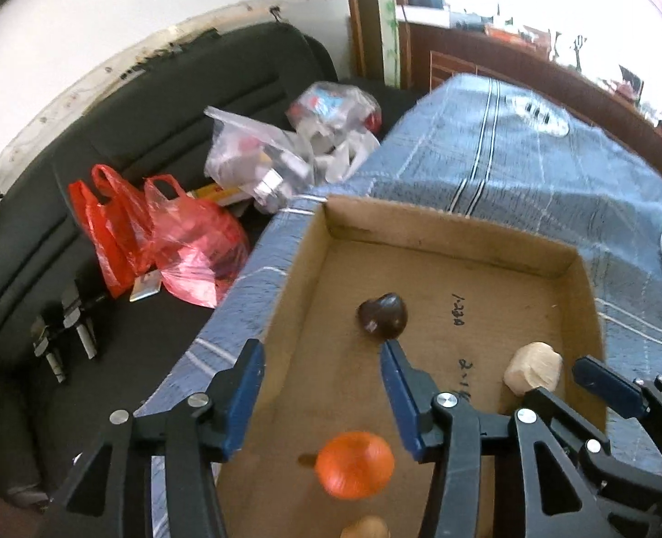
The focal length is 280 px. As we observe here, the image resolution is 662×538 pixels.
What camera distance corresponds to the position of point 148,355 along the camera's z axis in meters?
0.533

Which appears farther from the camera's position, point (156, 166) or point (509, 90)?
point (156, 166)

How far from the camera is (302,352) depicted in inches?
6.46

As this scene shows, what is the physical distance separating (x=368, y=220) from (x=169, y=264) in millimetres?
486

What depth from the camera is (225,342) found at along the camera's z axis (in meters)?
0.170

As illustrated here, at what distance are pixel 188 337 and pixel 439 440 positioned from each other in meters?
0.604

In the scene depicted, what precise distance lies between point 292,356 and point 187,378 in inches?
2.98

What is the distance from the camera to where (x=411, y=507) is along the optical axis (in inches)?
4.22

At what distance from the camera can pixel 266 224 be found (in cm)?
70.4

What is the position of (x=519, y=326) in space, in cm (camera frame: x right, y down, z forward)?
(13.0, 3.9, 16.1)

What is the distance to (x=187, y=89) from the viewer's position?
2.172 ft

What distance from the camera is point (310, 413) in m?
0.143

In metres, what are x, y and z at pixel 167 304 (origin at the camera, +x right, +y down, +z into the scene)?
(-0.395, 0.086, 0.601)

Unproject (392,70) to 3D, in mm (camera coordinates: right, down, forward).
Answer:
(280, -892, 1022)

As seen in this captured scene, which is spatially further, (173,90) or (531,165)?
(173,90)

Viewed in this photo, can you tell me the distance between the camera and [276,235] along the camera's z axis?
0.238m

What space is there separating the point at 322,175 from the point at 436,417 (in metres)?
0.656

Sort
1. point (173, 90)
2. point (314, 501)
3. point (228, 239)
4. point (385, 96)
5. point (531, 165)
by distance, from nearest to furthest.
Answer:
point (314, 501)
point (531, 165)
point (228, 239)
point (173, 90)
point (385, 96)

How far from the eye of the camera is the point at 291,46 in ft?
2.518

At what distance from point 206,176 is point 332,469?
32.20 inches

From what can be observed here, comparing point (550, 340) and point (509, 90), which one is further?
point (509, 90)

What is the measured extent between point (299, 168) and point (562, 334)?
23.55 inches

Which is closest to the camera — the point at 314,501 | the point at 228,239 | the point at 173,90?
the point at 314,501
